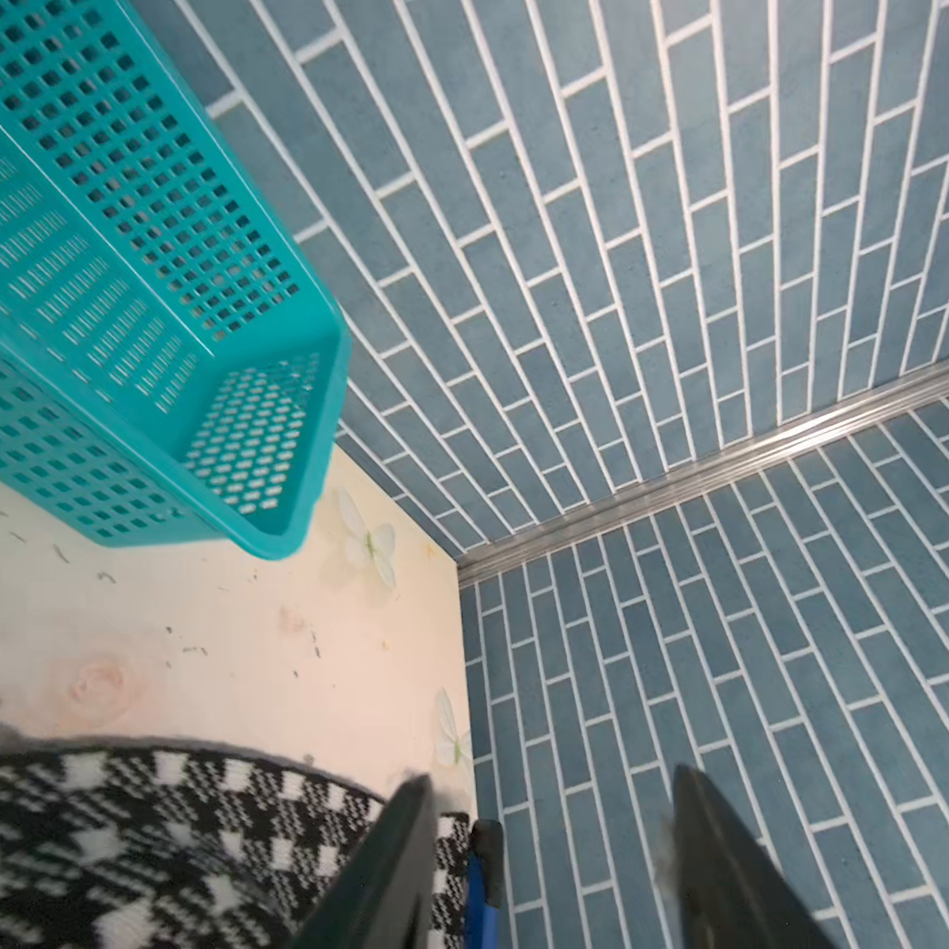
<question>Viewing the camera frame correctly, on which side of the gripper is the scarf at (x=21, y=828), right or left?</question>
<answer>left</answer>
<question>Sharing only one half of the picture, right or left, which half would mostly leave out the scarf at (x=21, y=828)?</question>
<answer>right</answer>
